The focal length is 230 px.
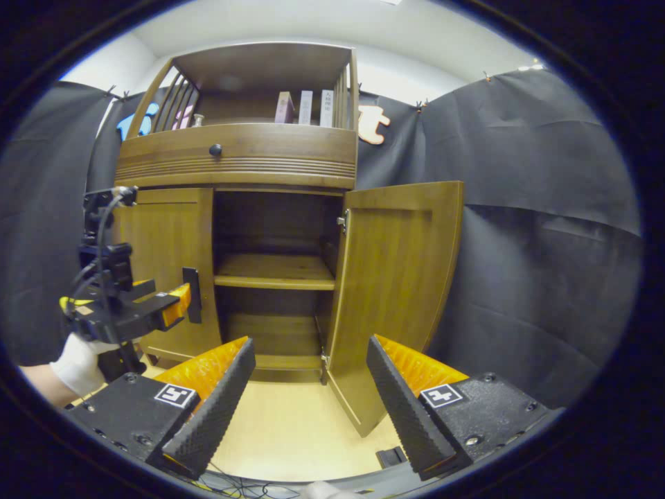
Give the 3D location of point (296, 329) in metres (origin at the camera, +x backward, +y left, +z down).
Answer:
(-0.744, 0.124, 0.329)

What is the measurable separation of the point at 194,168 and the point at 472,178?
3.180 feet

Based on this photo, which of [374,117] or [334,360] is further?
[374,117]

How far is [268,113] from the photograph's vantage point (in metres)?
0.70

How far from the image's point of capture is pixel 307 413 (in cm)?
43.3

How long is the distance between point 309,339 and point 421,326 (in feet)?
1.83

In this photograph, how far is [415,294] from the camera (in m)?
0.24

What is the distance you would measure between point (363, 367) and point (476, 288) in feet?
2.13

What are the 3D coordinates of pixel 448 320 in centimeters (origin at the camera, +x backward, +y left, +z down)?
(-86.5, -54.1, 35.9)

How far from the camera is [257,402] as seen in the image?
1.467 ft

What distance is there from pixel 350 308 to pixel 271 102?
90.5 cm

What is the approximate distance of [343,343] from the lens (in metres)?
0.45

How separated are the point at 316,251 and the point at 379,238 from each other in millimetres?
504

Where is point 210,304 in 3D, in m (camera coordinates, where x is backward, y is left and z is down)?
(-0.440, 0.281, 0.145)

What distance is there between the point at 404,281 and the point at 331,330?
0.31 meters

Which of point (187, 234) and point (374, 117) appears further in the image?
point (374, 117)

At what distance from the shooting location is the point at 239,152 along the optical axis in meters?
0.38

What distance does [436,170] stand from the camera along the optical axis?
0.99 metres

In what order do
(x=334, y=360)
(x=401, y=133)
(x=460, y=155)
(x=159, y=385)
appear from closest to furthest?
(x=159, y=385) < (x=334, y=360) < (x=460, y=155) < (x=401, y=133)

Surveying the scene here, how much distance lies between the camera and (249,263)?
1.938ft

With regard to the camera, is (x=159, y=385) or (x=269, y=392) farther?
(x=269, y=392)

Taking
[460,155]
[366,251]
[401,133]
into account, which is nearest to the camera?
[366,251]

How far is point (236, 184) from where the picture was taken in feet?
1.30
